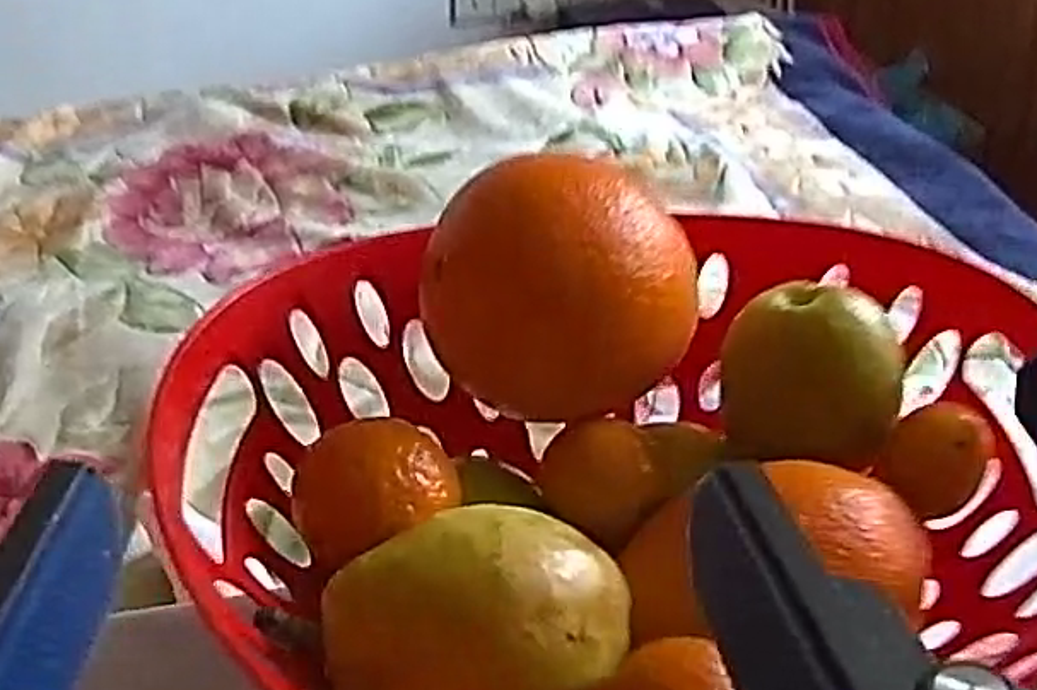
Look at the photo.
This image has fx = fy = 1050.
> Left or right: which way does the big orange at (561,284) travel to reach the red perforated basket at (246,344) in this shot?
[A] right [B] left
B
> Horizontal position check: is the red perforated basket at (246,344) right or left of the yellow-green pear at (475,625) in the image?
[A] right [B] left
B
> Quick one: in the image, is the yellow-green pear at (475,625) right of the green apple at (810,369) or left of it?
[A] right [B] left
B
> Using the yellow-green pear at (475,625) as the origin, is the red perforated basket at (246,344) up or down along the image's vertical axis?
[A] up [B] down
A
